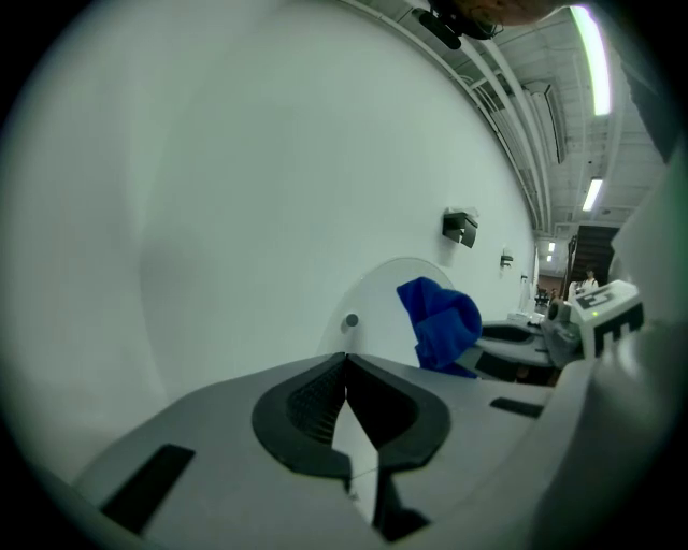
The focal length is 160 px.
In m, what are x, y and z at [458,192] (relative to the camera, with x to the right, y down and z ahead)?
(0.615, -0.441, 0.717)

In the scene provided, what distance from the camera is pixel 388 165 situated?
0.509 metres

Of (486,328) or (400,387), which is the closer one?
(400,387)

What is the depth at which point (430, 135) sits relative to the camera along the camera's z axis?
1.932 ft

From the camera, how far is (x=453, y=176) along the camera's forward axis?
687 mm

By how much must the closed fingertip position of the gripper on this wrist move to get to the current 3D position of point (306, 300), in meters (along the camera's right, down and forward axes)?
(-0.116, 0.021, 0.344)

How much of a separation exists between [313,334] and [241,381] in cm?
43.6

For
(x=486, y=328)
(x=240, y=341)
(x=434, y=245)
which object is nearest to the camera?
(x=486, y=328)

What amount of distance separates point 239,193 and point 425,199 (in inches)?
26.33

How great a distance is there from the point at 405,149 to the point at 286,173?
1.602 feet

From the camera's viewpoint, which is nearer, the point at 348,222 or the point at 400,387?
the point at 400,387

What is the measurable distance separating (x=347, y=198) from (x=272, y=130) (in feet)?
0.963

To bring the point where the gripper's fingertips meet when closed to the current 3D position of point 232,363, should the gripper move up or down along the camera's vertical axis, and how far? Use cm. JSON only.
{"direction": "down", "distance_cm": 20.4}

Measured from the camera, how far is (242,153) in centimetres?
31.8

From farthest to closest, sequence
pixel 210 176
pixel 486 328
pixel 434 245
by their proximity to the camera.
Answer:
pixel 434 245, pixel 210 176, pixel 486 328

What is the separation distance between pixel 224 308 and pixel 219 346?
11.3 cm

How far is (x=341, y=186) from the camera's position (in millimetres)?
449

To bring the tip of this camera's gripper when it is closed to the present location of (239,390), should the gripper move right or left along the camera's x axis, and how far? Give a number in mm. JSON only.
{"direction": "left", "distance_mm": 54}

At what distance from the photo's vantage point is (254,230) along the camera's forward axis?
0.369 metres

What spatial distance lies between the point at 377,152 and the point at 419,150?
25.1cm

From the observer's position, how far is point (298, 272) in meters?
0.434

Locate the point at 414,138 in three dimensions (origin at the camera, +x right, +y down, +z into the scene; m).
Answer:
(0.302, -0.591, 0.547)

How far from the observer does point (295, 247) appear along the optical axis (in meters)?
0.421

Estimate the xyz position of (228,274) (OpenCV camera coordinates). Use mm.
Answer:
(-290, 0, 355)

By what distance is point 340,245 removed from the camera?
18.72 inches

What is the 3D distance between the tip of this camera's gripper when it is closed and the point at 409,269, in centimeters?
17.5

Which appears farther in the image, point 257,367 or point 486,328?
point 257,367
